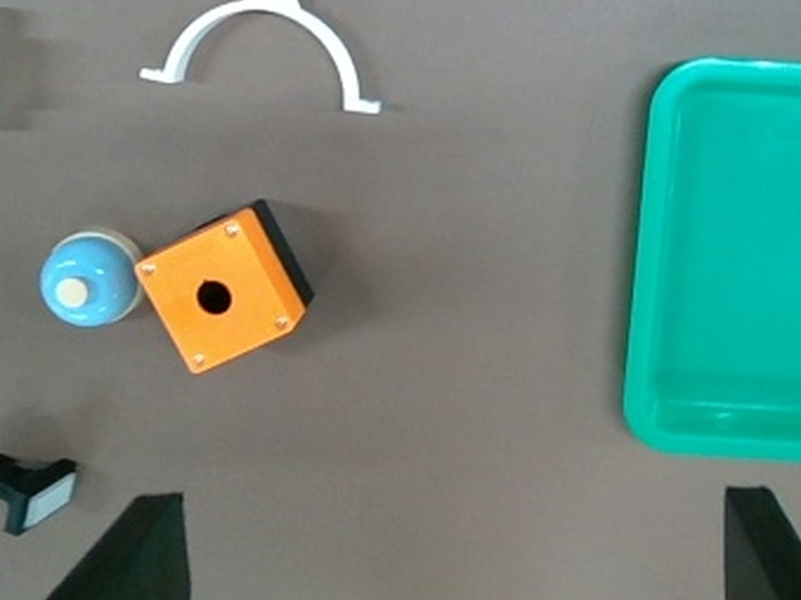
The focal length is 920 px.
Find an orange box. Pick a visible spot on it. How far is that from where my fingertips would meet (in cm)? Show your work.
Where the fingertips would meet: pixel (455, 506), depth ≈ 16.4 cm
Orange box: pixel (230, 289), depth ≈ 55.2 cm
Forward = object depth − fingertip depth = 55.2 − 16.4 = 38.8 cm
Right of the fingertips ≈ -16.2 cm
Down from the fingertips ≈ 1.0 cm
Distance = √(forward² + right² + down²) = √(38.8² + (-16.2)² + 1.0²) = 42.1 cm
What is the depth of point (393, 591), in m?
0.661
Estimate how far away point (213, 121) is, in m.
0.598
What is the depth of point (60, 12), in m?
0.586
